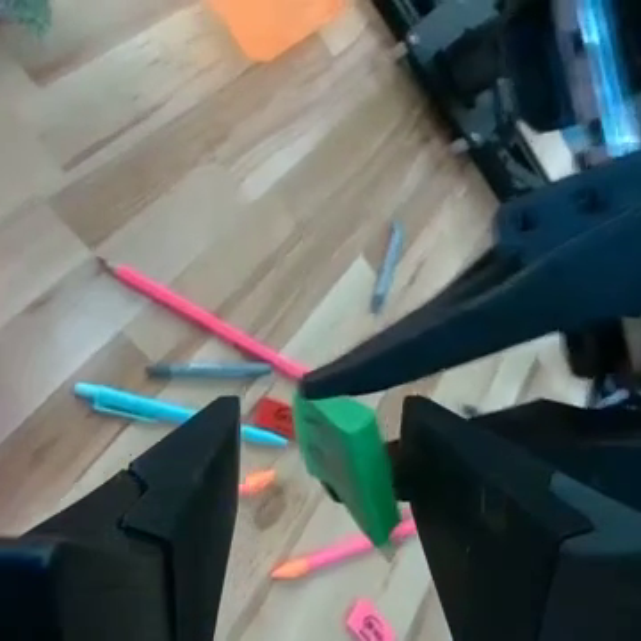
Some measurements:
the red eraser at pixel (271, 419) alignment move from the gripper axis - 16 millimeters left / 137 millimeters down.
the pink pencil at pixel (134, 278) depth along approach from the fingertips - 242 millimeters.
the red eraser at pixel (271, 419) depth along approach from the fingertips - 248 millimeters.
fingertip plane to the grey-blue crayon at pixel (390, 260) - 378 millimeters.
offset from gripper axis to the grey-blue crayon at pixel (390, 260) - 83 millimeters right / 59 millimeters down.
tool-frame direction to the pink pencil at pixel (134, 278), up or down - Down.
